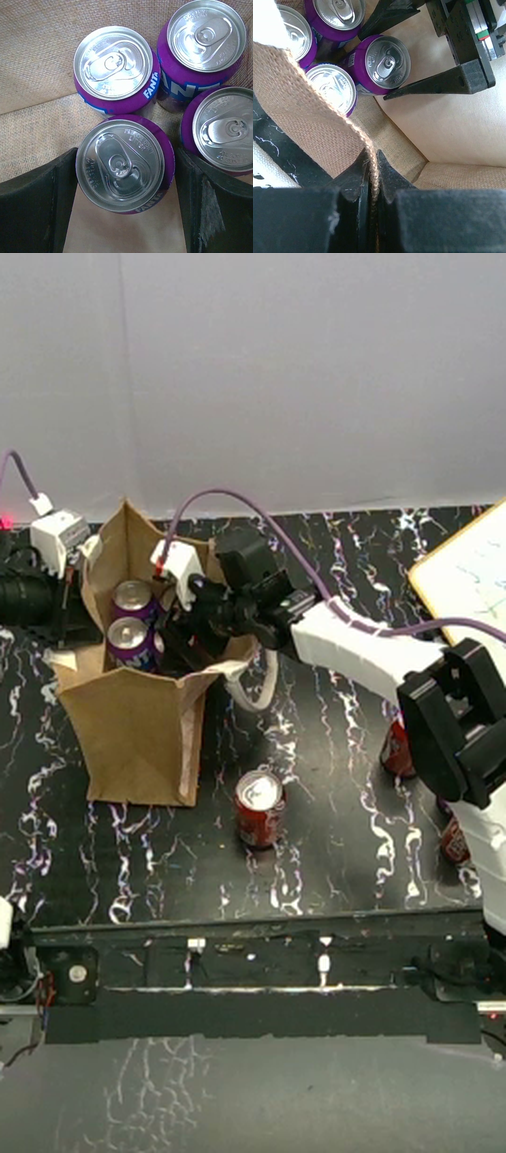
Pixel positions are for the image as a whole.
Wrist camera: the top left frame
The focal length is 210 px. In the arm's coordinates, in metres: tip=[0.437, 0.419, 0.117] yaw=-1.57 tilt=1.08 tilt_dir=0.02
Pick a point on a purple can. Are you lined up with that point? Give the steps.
Purple can: pixel (121, 166)
Where the gripper would land, going straight down: (128, 151)
Gap right in the picture ≈ -0.003 m
Gap up in the picture ≈ -0.011 m
Picture right, in the arm's axes = (cos(yaw), sin(yaw)) = (cos(-1.57), sin(-1.57)) = (0.001, -1.000)
Picture up, in the arm's axes = (-sin(yaw), cos(yaw)) = (1.000, 0.001)
Move = gap right × picture right + gap up × picture up = -0.003 × (0.001, -1.000) + (-0.011) × (1.000, 0.001) = (-0.011, 0.003) m
New position = tip + move = (0.437, 0.419) + (-0.011, 0.003) = (0.426, 0.422) m
Distance to move = √((-0.011)² + 0.003²) = 0.011 m
Lined up (within 0.02 m)? 0.011 < 0.02, so yes
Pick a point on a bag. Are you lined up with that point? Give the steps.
Bag: pixel (18, 58)
Where the gripper would land, going straight down: (128, 151)
Gap right in the picture ≈ -0.091 m
Gap up in the picture ≈ 0.076 m
Picture right, in the arm's axes = (cos(yaw), sin(yaw)) = (cos(-1.57), sin(-1.57)) = (0.001, -1.000)
Picture up, in the arm's axes = (-sin(yaw), cos(yaw)) = (1.000, 0.001)
Move = gap right × picture right + gap up × picture up = -0.091 × (0.001, -1.000) + 0.076 × (1.000, 0.001) = (0.076, 0.091) m
New position = tip + move = (0.437, 0.419) + (0.076, 0.091) = (0.513, 0.510) m
Distance to move = √(0.076² + 0.091²) = 0.119 m
Lined up (within 0.02 m)? 0.119 ≥ 0.02, so no
